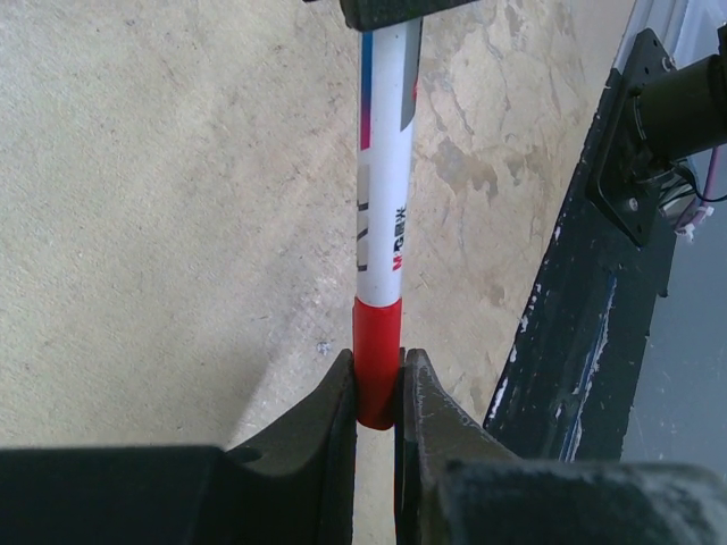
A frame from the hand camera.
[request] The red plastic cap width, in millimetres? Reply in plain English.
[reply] Close to 11 millimetres.
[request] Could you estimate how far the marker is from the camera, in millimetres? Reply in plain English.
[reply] Its depth is about 76 millimetres.
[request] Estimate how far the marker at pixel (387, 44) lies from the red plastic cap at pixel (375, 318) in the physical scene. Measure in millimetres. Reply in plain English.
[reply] ~56 millimetres
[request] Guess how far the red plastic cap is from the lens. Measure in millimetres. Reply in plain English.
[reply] Roughly 109 millimetres.
